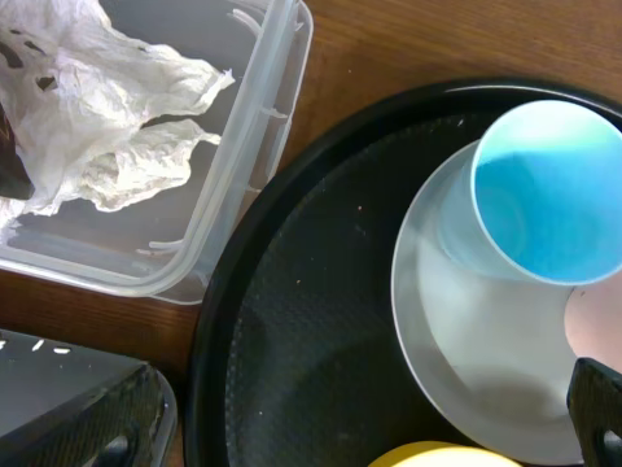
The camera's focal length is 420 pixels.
tcp to the plate at 490,357 along the approach axis, how far
I need it in cm. No need to be exact. about 12 centimetres
How far sideways must you move the gripper to be aligned with the plate at 490,357? I need it in cm. No need to be exact. right: 7 centimetres
